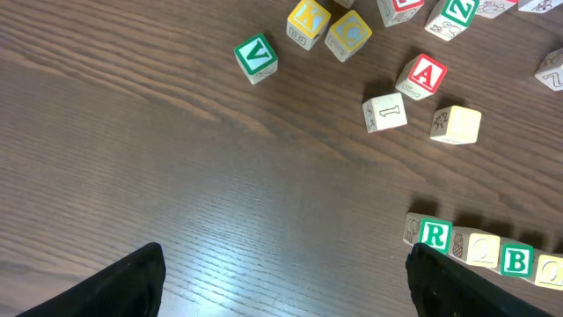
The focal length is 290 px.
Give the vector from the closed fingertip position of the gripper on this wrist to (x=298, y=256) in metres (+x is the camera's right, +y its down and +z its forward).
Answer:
(0.016, 0.065, 0.193)

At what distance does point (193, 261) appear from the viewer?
28.4 centimetres

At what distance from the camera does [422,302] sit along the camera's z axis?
0.08 meters

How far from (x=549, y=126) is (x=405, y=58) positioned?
16.9 cm

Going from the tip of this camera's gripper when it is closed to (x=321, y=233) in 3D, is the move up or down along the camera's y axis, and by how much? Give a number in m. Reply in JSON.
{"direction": "down", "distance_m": 0.042}

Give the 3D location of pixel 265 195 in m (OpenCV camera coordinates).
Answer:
(-0.018, 0.037, 0.288)

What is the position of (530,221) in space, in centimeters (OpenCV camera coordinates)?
(25.9, 6.6, 29.7)

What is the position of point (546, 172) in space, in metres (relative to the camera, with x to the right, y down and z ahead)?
(0.277, 0.014, 0.298)

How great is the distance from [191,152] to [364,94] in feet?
0.61

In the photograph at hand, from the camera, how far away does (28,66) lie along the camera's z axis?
28.1 centimetres

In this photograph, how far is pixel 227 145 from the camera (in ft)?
0.94

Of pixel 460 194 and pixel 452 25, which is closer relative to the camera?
pixel 452 25

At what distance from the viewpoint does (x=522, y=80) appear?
29.8cm

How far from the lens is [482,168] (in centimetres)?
29.6

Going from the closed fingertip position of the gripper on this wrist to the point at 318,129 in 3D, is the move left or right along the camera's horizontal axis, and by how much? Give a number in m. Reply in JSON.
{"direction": "right", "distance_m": 0.037}

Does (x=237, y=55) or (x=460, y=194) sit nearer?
(x=237, y=55)

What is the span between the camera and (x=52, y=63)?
282mm

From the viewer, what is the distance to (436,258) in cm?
7.9

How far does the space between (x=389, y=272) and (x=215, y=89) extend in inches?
10.12

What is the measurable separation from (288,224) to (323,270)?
0.06 metres

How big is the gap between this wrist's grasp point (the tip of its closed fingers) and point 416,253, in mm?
43

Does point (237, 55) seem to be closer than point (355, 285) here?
Yes

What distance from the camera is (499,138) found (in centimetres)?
29.7

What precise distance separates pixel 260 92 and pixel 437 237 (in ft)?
0.72

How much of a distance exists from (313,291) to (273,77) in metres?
0.22
